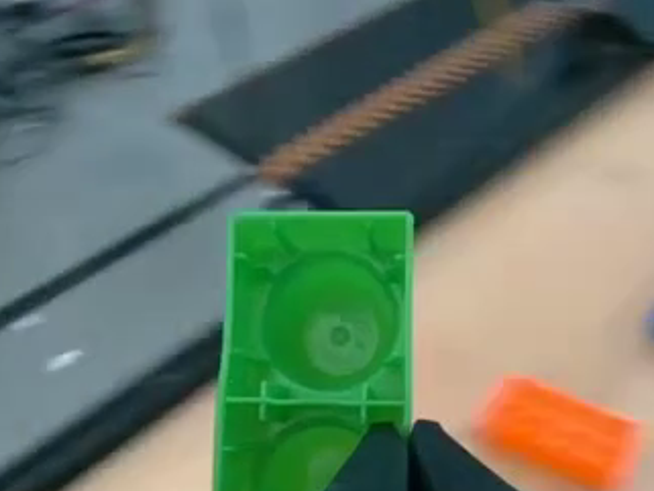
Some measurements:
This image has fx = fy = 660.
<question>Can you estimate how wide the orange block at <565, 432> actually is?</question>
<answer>Width-wise, the orange block at <565, 432> comes in at 35 mm.</answer>
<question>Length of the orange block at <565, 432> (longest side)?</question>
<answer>At its longest, the orange block at <565, 432> measures roughly 69 mm.</answer>
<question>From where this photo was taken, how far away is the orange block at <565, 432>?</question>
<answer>Looking through the camera, the orange block at <565, 432> is about 307 mm away.</answer>
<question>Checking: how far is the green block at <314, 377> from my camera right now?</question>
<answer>The estimated depth of the green block at <314, 377> from the camera is 108 mm.</answer>
